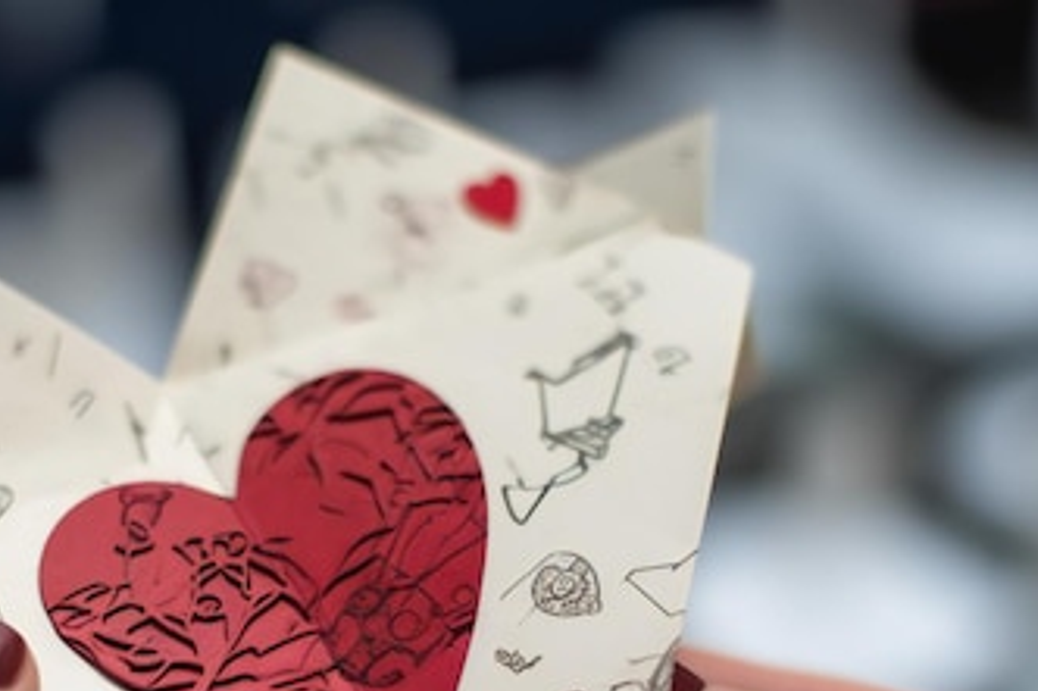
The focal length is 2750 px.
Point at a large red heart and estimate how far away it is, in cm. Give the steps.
Position in the image: (295, 583)
Opposite edges: (64, 639), (483, 536)
Apparent size = sqrt((483 - 64)^2 + (639 - 536)^2) = 431 px
Actual size ≈ 5.2 cm
Distance = focal length * actual size / apparent size = 2750 * 5.2 / 431 = 33.2 cm
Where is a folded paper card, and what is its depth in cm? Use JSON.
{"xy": [304, 529], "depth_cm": 33.8}
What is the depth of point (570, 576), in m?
0.324
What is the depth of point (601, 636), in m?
0.319
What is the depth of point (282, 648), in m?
0.330
